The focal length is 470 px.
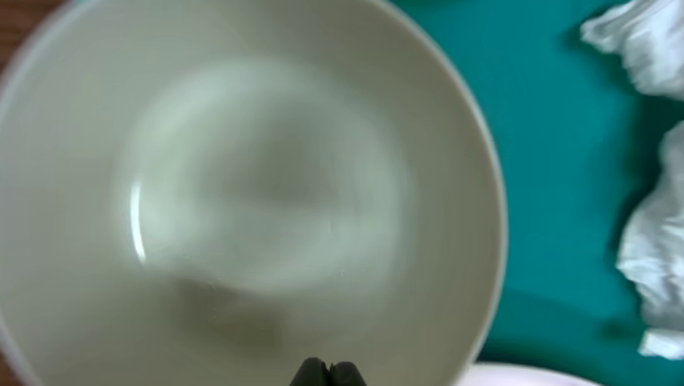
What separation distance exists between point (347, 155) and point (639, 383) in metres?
0.121

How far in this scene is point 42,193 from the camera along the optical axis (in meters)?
0.120

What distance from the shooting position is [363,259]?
0.473 ft

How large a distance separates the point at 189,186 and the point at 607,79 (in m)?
0.131

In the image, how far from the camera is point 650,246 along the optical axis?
13.8 cm

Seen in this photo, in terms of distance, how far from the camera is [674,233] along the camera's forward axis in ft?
0.420

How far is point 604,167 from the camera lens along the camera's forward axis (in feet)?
0.475

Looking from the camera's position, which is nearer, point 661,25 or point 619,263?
point 661,25

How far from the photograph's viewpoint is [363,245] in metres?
0.144

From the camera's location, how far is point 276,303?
14.4cm

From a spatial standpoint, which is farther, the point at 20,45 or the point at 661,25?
the point at 20,45

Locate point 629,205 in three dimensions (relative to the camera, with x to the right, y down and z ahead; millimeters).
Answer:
(89, 4, 145)

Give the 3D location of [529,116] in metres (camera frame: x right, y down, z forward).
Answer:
(0.057, -0.023, 0.144)

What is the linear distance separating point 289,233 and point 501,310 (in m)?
0.073

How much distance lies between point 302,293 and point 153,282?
1.80 inches

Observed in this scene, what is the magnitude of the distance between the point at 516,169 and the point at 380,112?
46 millimetres

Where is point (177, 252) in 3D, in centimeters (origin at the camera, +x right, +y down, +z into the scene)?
(-5.1, 1.9, 14.3)

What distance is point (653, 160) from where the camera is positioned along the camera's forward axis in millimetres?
144

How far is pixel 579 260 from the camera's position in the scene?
0.147 metres

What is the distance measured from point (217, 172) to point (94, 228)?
0.039m
